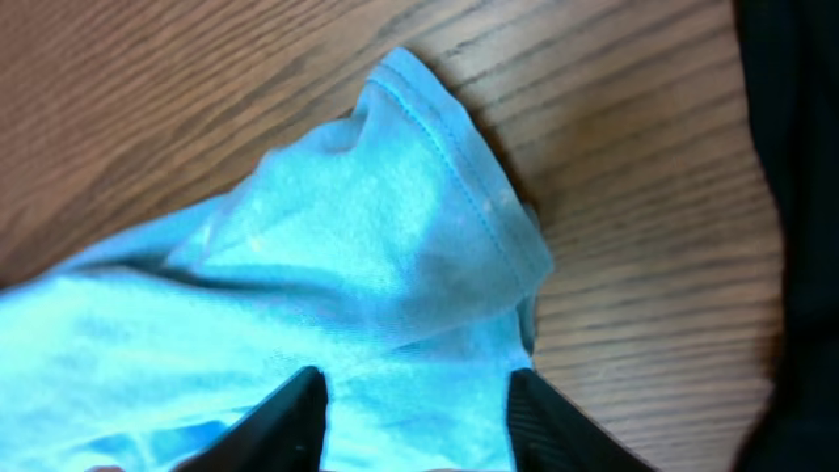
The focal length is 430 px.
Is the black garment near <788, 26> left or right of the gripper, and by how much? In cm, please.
right: 10.7 cm
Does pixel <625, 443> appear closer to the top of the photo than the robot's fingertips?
no
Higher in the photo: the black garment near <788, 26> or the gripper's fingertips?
the black garment near <788, 26>
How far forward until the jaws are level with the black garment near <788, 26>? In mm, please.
64 mm
